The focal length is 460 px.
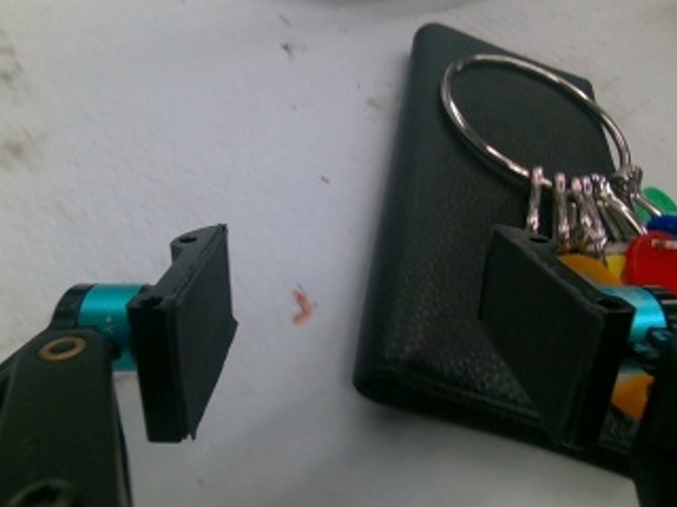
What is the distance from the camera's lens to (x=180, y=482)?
10.4 cm

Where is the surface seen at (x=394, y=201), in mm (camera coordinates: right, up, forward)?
(20, 19, 168)

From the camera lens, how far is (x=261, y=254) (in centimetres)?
14.7

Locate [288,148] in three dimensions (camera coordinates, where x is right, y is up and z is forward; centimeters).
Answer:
(-2.0, 4.1, 17.8)

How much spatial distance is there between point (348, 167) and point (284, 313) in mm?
70

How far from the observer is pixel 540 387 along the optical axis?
0.08 meters

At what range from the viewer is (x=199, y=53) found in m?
0.20

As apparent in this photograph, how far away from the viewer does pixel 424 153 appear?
182 millimetres

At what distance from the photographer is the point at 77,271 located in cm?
12.7

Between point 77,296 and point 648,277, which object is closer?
point 77,296

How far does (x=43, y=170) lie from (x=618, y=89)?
0.30m

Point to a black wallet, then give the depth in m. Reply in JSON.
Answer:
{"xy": [462, 241], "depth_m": 0.161}

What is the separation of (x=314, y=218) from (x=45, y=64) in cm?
12.2

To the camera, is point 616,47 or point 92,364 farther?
point 616,47

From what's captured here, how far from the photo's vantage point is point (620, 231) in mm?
184

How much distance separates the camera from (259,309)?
135mm

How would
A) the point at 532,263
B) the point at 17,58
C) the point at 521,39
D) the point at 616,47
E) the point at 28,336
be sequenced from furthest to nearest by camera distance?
the point at 616,47 → the point at 521,39 → the point at 17,58 → the point at 28,336 → the point at 532,263

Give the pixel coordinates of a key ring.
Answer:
(534,117)

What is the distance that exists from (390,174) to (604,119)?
0.427ft
